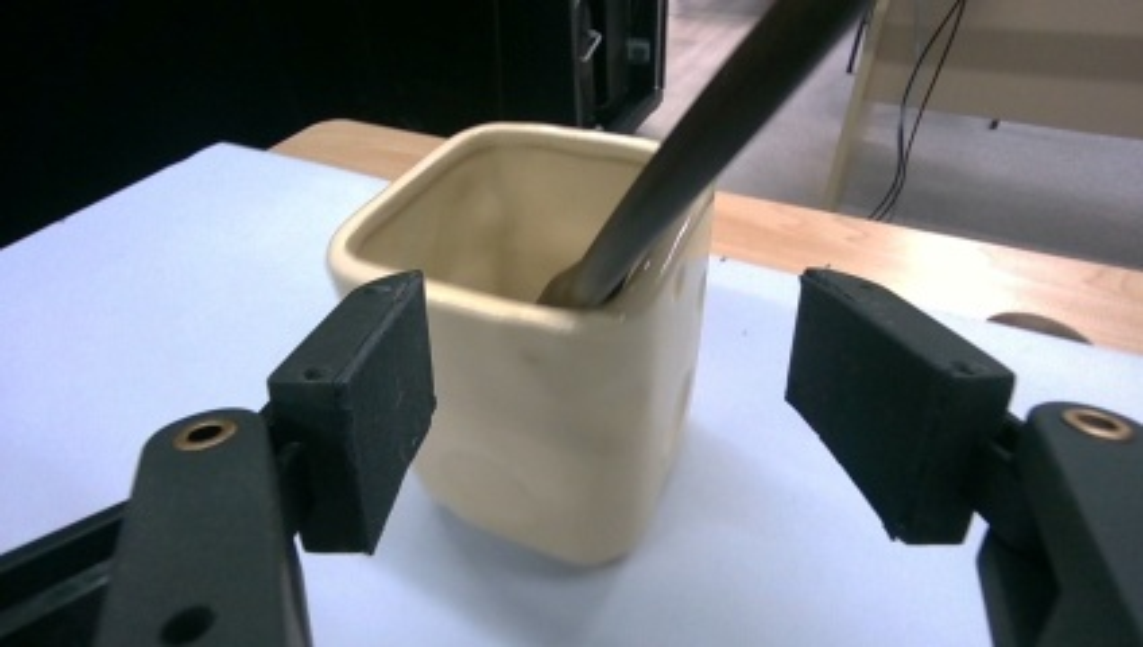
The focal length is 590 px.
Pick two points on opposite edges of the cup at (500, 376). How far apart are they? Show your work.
True span ≈ 12.8 cm
Edges: (477, 524), (540, 124)
Span in pixels = √((540 - 477)² + (524 - 124)²) = 405 px
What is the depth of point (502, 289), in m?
0.215
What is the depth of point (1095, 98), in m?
1.087
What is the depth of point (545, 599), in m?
0.185
